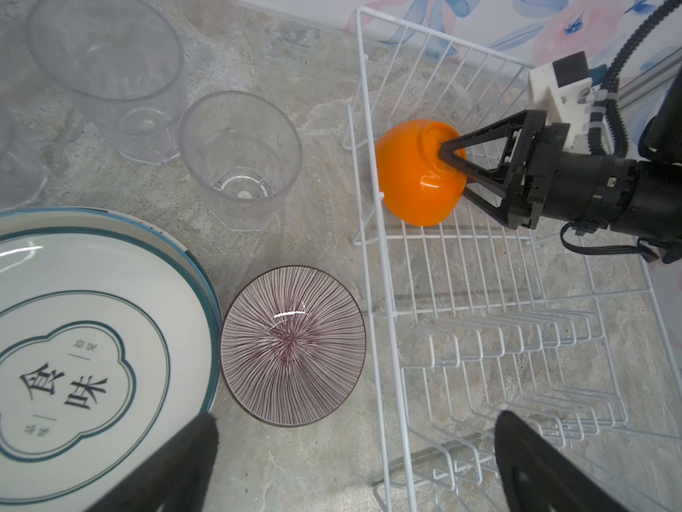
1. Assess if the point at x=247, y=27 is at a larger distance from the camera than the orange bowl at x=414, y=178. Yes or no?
yes
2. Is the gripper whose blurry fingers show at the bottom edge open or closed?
It is open.
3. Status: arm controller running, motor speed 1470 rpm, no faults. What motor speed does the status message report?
The reported motor speed is 1470 rpm.
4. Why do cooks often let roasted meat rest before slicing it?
Resting helps the meat keep more of its juices when it is cut.
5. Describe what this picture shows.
A robot gripper holds an orange bowl in a white dish rack, beside a striped bowl, plates and clear cups on a grey surface.
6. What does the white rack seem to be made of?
Coated metal wire.
